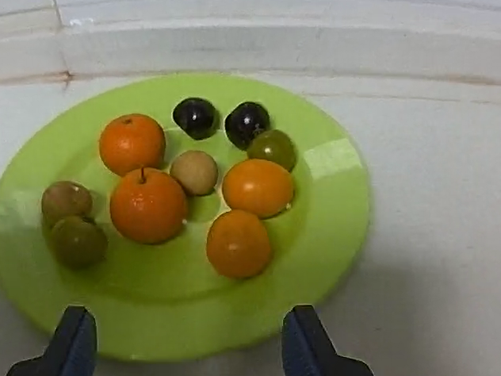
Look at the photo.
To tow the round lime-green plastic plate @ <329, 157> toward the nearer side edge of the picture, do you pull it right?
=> yes
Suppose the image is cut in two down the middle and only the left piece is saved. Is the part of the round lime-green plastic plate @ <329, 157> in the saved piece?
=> no
